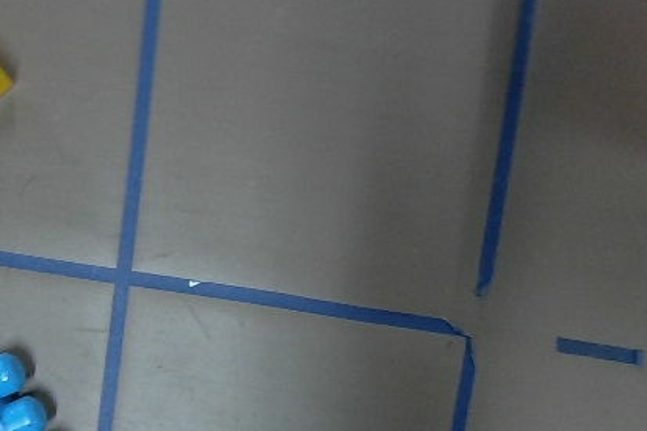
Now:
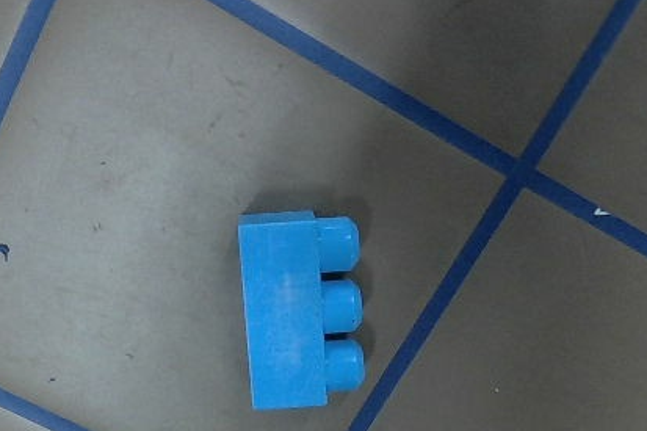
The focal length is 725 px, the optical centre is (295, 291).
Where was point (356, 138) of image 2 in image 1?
out of view
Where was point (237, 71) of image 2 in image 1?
out of view
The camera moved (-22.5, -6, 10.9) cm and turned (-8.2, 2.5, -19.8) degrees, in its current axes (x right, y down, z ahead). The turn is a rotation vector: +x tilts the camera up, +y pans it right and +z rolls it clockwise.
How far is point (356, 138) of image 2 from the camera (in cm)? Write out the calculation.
In image 1: out of view, so can't triangulate
Depth by eye ≈ 35.4 cm
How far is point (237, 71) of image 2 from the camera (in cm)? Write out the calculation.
In image 1: out of view, so can't triangulate
Depth by eye ≈ 34.3 cm
